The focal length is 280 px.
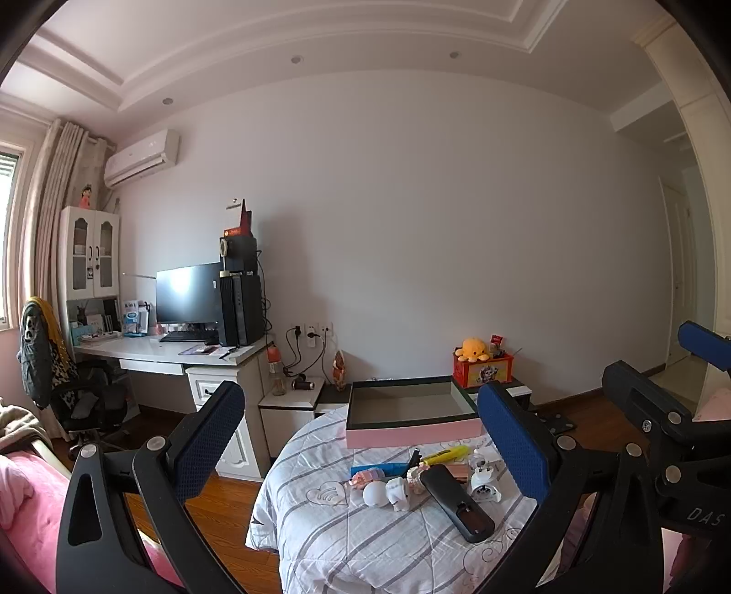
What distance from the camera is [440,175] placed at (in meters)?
1.611

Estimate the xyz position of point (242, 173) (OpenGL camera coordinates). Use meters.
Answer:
(-0.780, 0.859, -1.654)

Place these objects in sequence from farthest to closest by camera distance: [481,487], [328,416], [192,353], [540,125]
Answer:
[540,125] > [192,353] > [328,416] > [481,487]

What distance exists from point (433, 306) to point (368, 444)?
124.3cm

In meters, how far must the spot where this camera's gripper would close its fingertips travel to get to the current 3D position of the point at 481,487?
0.370

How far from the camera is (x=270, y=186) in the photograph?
65.00 inches

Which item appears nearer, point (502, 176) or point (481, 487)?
point (481, 487)

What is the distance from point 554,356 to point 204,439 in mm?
2173

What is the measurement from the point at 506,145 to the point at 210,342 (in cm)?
230.3

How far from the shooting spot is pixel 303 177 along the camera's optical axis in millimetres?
1640

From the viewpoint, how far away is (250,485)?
119.1cm

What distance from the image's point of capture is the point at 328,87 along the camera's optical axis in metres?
1.595

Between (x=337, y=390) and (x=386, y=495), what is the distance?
126.6cm

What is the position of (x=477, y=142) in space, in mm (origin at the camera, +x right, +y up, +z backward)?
(813, 1079, -1586)

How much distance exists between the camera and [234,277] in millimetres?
1337

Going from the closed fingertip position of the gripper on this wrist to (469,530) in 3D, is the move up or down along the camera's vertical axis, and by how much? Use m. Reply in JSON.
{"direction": "down", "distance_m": 0.265}

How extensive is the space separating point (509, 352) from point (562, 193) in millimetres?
1254

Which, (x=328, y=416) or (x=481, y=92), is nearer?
(x=328, y=416)

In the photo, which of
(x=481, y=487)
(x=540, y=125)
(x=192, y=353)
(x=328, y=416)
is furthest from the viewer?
(x=540, y=125)

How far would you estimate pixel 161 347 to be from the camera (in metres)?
1.348

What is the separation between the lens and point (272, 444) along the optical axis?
1353mm

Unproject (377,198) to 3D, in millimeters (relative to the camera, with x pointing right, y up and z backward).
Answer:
(117, 619, -1633)

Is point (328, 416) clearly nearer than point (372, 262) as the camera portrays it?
Yes

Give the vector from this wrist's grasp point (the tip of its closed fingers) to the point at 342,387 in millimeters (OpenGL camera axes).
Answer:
(-93, -473, -1468)

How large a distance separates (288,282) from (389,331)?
2.224ft

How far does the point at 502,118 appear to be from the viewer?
1562mm

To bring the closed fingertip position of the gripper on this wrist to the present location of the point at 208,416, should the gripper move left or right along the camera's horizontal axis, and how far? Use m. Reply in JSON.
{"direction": "left", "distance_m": 0.052}
